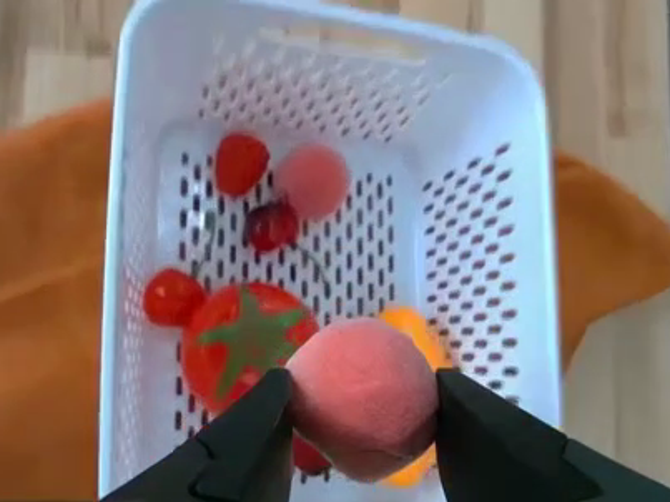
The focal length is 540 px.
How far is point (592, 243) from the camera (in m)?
0.276
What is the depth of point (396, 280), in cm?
26.7
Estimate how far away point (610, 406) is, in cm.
30.8
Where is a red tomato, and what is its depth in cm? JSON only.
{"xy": [250, 326], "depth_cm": 19.7}
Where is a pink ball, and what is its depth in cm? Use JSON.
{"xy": [364, 399], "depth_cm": 9.7}
